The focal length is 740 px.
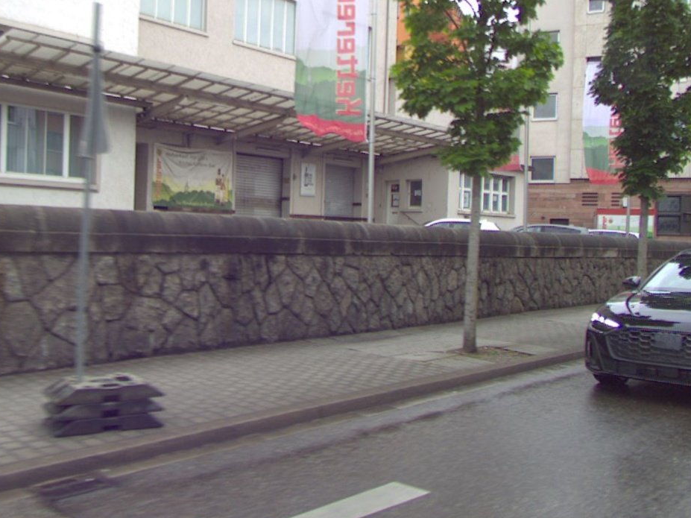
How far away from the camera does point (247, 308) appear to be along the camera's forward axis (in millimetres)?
9165

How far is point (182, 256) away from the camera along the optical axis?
8.30 metres

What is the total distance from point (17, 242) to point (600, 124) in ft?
56.5

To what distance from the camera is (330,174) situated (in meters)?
30.9

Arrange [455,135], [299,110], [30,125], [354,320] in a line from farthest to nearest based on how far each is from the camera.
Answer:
[30,125], [299,110], [354,320], [455,135]

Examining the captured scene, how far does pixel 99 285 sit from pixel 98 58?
2999 mm

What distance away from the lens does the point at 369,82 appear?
1214 centimetres

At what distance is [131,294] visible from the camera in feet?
25.4

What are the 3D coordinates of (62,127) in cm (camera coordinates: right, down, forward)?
(-774, -351, 1931)

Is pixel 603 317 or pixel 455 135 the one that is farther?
pixel 455 135

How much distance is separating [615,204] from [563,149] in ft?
19.7

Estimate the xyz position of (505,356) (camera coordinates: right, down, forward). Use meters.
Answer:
(1.86, 1.13, 9.51)

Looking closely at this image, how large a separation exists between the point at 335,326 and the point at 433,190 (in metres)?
21.3

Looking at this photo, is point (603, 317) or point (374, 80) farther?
point (374, 80)

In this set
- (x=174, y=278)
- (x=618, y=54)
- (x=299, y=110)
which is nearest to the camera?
(x=174, y=278)

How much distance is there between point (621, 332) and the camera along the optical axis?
25.9 ft

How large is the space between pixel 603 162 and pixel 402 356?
1365 centimetres

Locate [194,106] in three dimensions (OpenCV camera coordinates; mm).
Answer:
(-4622, -4542, 22368)

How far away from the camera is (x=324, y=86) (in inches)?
479

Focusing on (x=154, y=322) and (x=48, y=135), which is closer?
(x=154, y=322)

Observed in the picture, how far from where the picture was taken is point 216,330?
8.80m

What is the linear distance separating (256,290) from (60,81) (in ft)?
39.5

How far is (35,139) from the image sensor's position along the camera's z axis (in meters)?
18.9
